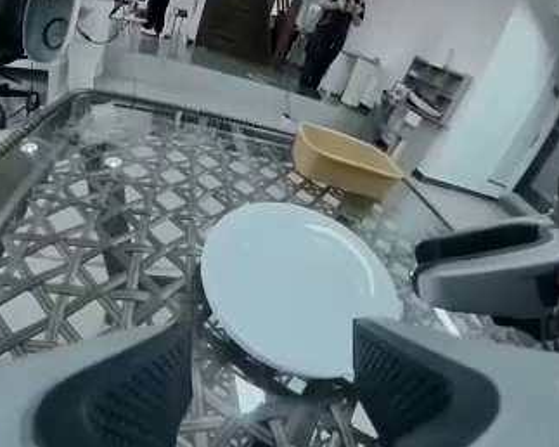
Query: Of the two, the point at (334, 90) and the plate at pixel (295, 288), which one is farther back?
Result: Farther: the point at (334, 90)
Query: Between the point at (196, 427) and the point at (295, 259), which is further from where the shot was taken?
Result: Looks like the point at (295, 259).
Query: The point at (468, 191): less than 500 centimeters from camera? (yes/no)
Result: Yes
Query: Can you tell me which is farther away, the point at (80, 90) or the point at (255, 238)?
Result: The point at (80, 90) lies farther out.
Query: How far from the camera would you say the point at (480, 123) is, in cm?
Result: 254.5 centimeters from the camera.
